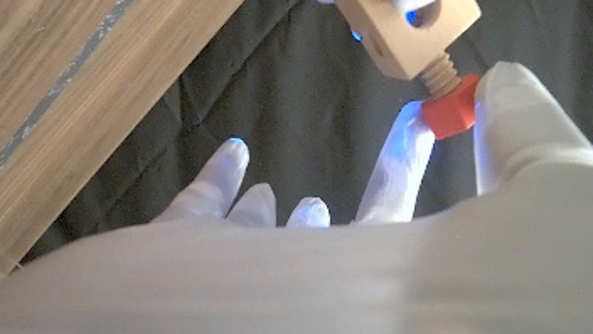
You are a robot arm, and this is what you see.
Report the depth value at the screw @ [448, 103].
Answer:
13.1 centimetres, roughly.
Camera-to-pixel [470, 53] range?
Answer:
It's about 58.6 centimetres away.
Work out how far pixel [356, 132] is from the camera's viewpoint.
Answer:
58.8 centimetres from the camera.
In this picture, how far from the camera is pixel [218, 26]?
Answer:
Its depth is about 54.1 centimetres.
Quick check: how far is the screw @ [448, 103] from pixel [470, 53]?
Answer:
Straight line: 52.6 centimetres.
Calculate the distance from pixel [149, 117] to pixel [58, 137].
Answer:
It's about 19.7 centimetres.
How far is pixel [258, 68] from pixel [356, 132]?
Answer:
I'd say 17.2 centimetres.
How far is it from pixel [164, 144] over to pixel [218, 26]?
Answer:
Somewhere around 18.1 centimetres.
